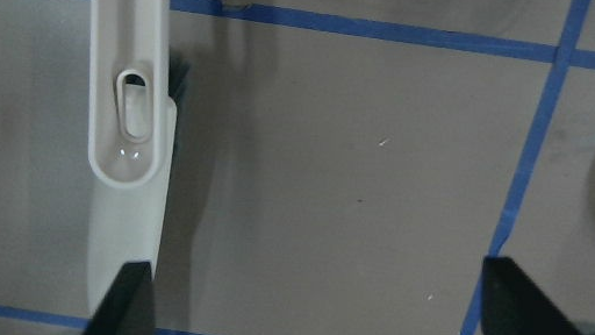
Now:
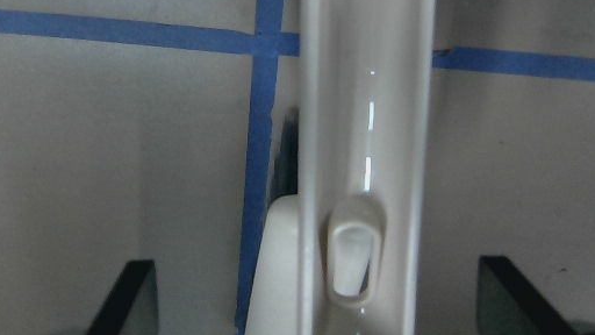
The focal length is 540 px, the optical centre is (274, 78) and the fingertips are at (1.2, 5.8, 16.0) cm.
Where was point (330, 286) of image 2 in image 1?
[122, 125]
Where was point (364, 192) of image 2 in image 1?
[145, 59]
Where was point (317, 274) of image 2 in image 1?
[112, 115]
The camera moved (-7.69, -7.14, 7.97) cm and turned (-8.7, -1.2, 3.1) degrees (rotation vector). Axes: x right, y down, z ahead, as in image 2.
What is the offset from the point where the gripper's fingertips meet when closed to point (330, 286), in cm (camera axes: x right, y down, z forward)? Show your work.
Same point in image 1: (122, 125)
Lens distortion: small
Without the rotation = (122, 125) rotated by (8.7, 1.2, -3.1) degrees = (135, 51)
Parallax in y = 51 − 286 = -235 px
Pixels from centre = 51 − 78 = -27 px
Depth = (focal length × move down − pixels from centre × move ahead) ÷ parallax = (540 × (-7.14) − (-27) × 7.97) ÷ (-235) = (-3855.6 − (-215.19)) ÷ (-235) = -3640.41 ÷ (-235) = 15.5 cm
Right of the camera = (x − centre x) × depth ÷ focal length = (330 − 274) × 15.5 ÷ 540 = 1.6 cm
Down from the camera = (y − centre y) × depth ÷ focal length = (286 − 78) × 15.5 ÷ 540 = 6.0 cm
Offset = (right, down, depth) − fingertips = (1.6, 6.0, 15.5) − (1.2, 5.8, 16.0) = (0.4, 0.2, -0.5) cm
Is that point where the fingertips would close? yes
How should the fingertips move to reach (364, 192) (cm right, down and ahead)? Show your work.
Same point in image 1: (145, 59)
Lens distortion: small
Without the rotation = (145, 59) rotated by (8.7, 1.2, -3.1) degrees = (152, -17)
Parallax in x = 152 − 364 = -212 px
Pixels from centre = 152 − 274 = -122 px
Depth = (focal length × move right − pixels from centre × move ahead) ÷ parallax = (540 × (-7.69) − (-122) × 7.97) ÷ (-212) = (-4152.6 − (-972.34)) ÷ (-212) = -3180.26 ÷ (-212) = 15.0 cm
Right of the camera = (x − centre x) × depth ÷ focal length = (364 − 274) × 15.0 ÷ 540 = 2.5 cm
Down from the camera = (y − centre y) × depth ÷ focal length = (192 − 78) × 15.0 ÷ 540 = 3.2 cm
Offset = (right, down, depth) − fingertips = (2.5, 3.2, 15.0) − (1.2, 5.8, 16.0) = (1.3, -2.6, -1.0) cm
Is that point where the fingertips would close? no
